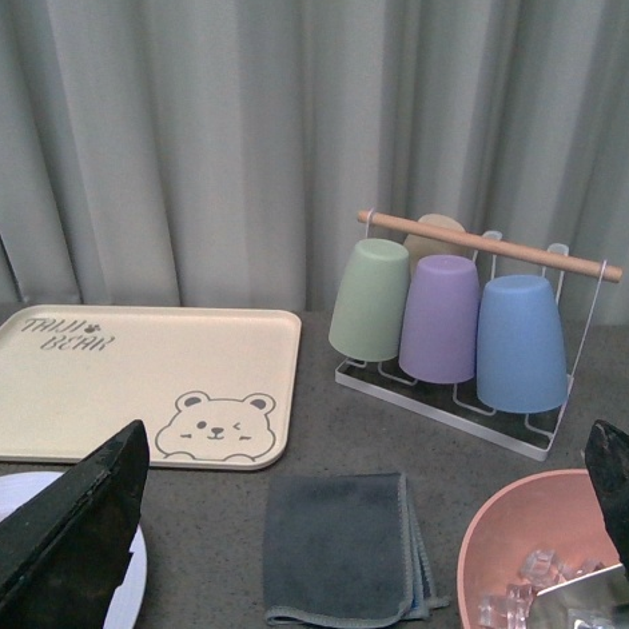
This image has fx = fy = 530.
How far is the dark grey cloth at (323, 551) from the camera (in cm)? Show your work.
Actual size: about 12.3 cm
Endpoints: (263, 552), (423, 550)
Size in pixels = sqrt((423 - 263)^2 + (552 - 550)^2) = 160 px
Distance = focal length * actual size / size in pixels = 530 * 12.3 / 160 = 40.7 cm
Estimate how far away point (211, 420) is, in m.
0.546
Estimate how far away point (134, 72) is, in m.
0.590
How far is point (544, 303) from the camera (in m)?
0.439
